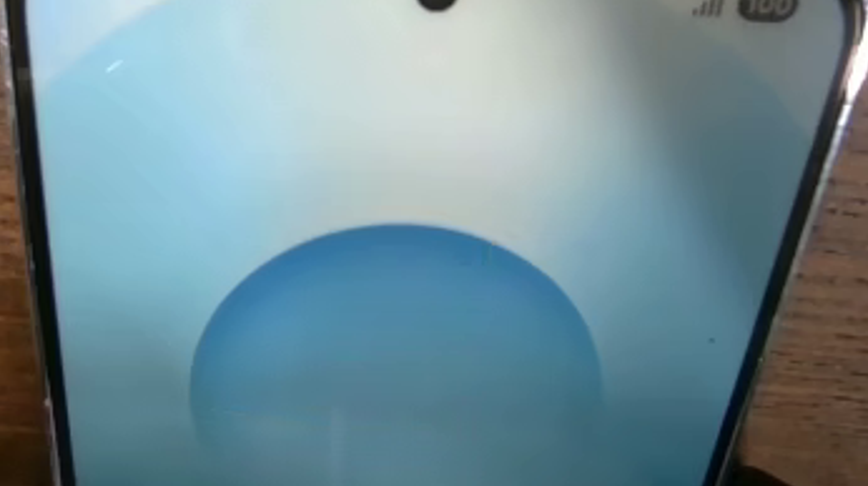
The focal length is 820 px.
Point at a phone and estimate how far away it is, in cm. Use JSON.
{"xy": [427, 144], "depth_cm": 7.0}
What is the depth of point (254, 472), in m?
0.086
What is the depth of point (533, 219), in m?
0.073
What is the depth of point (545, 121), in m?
0.069
